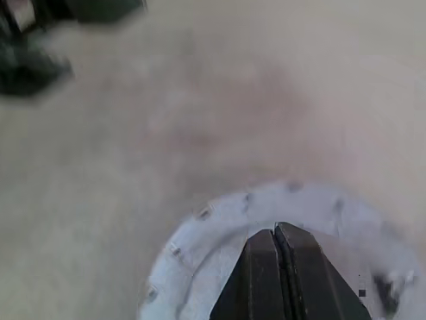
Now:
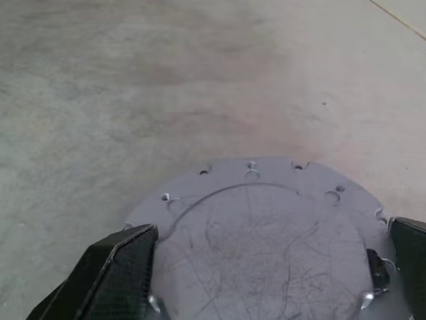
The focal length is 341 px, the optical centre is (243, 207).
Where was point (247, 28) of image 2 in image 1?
[271, 81]
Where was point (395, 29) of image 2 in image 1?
[411, 56]
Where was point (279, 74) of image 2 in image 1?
[304, 119]
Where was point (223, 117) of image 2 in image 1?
[258, 168]
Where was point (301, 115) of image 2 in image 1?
[328, 155]
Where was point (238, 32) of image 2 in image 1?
[263, 85]
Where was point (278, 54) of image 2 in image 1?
[302, 100]
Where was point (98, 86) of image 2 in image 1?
[150, 155]
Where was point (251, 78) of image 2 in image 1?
[279, 127]
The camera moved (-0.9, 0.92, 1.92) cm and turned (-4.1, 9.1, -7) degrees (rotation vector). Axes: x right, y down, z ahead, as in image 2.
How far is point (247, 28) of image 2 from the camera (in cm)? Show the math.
Match in image 1: (271, 81)
Lens distortion: small
Without the rotation = (271, 81) rotated by (4.1, -9.1, 7) degrees = (234, 54)
Shift in y = 54 - 28 = 26 px
Pixels from centre = 54 - 207 = -153 px
Depth = (focal length * move down - pixels from centre * move ahead) / shift = (341 * 0.92 - (-153) * 1.92) / 26 = (313.72 - (-293.76)) / 26 = 607.48 / 26 = 23.4 cm
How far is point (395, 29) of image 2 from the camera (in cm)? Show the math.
Match in image 1: (411, 56)
Lens distortion: small
Without the rotation = (411, 56) rotated by (4.1, -9.1, 7) degrees = (370, 55)
Shift in y = 55 - 29 = 26 px
Pixels from centre = 55 - 207 = -152 px
Depth = (focal length * move down - pixels from centre * move ahead) / shift = (341 * 0.92 - (-152) * 1.92) / 26 = (313.72 - (-291.84)) / 26 = 605.56 / 26 = 23.3 cm
